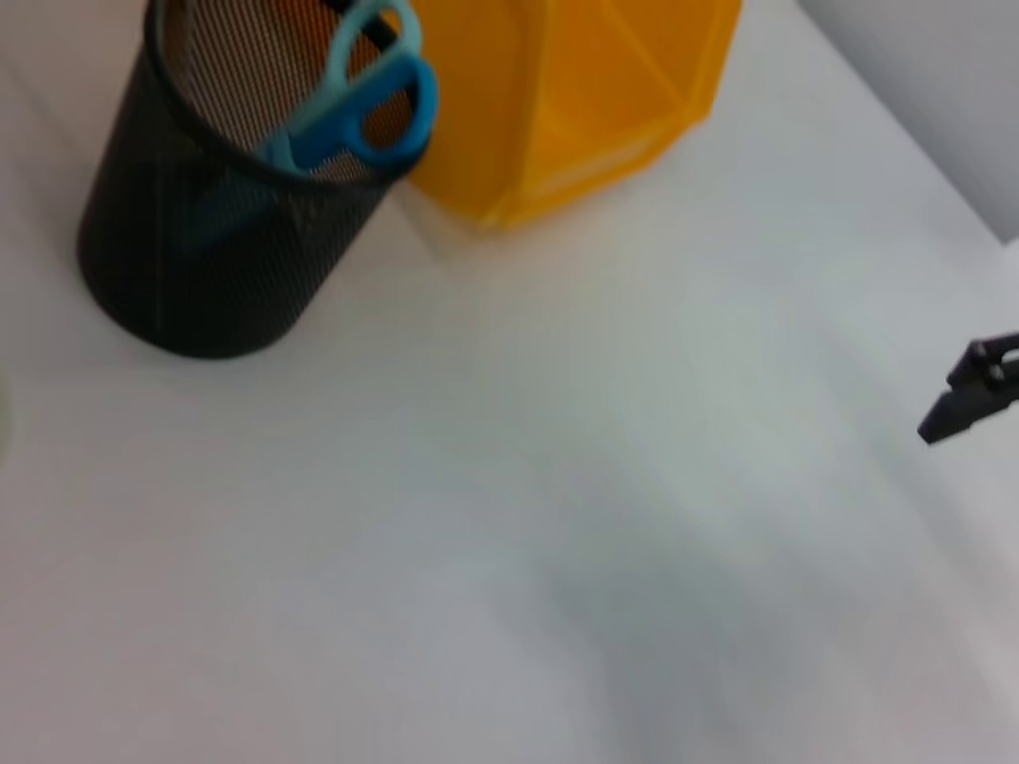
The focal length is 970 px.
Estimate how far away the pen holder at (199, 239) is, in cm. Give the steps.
Physical size ≈ 7.5 cm
Opposite edges: (114, 132), (373, 211)
Apparent size = sqrt((373 - 114)^2 + (211 - 132)^2) = 271 px
Distance from the camera = focal length * physical size / apparent size = 970 * 7.5 / 271 = 26.8 cm
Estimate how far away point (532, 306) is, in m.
0.43
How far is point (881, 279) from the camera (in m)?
0.59
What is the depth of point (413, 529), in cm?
34.5
